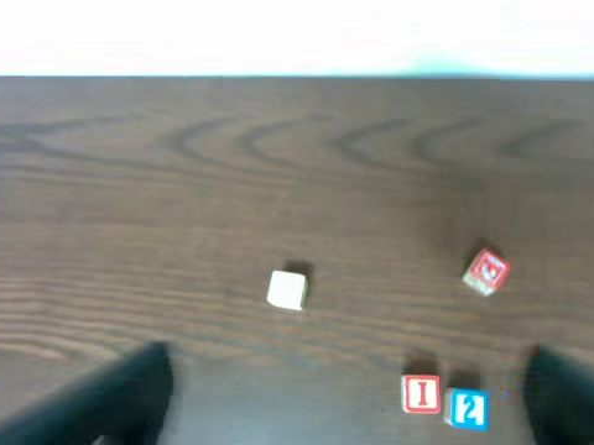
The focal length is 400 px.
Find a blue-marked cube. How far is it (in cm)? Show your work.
Location: (467, 413)
Edge pixels: (446, 408), (488, 411)
Apparent size = sqrt((488 - 446)**2 + (411 - 408)**2) = 42 px
Physical size ~ 3.6 cm
Depth = focal length * physical size / apparent size = 400 * 3.6 / 42 = 34.3 cm
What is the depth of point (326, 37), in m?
0.486
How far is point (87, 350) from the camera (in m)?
0.406
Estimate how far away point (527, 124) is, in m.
0.490
